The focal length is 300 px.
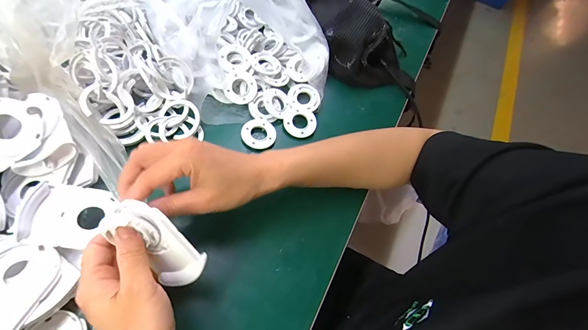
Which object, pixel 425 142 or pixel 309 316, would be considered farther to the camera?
pixel 425 142

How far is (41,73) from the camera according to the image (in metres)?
0.309

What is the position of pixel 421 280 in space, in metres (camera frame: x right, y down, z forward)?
(0.128, 0.117, 0.303)

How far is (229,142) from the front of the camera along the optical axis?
1.324 feet

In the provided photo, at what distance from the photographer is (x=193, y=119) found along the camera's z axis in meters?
0.383

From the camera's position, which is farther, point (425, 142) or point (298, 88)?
point (298, 88)

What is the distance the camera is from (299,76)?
435 mm

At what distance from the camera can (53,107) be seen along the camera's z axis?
0.311 metres

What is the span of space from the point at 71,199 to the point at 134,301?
0.467 feet

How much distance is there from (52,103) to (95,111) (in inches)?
1.49

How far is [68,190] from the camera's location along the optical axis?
0.964 feet

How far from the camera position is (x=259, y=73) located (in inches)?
16.44

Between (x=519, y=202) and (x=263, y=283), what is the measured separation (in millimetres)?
238

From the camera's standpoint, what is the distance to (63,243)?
0.903 ft

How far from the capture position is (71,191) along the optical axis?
0.294 m

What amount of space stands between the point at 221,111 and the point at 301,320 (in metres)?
0.271

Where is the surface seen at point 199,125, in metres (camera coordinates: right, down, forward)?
(-0.120, -0.050, 0.385)

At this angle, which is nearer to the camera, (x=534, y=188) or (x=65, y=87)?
(x=534, y=188)

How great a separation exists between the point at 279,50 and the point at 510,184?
0.351m

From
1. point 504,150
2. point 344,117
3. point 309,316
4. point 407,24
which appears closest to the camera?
point 504,150

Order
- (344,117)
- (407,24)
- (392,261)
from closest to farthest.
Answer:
(344,117) → (407,24) → (392,261)

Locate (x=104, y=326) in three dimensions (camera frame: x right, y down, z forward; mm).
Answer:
(-131, 112, 208)

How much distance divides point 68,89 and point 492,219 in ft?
1.417
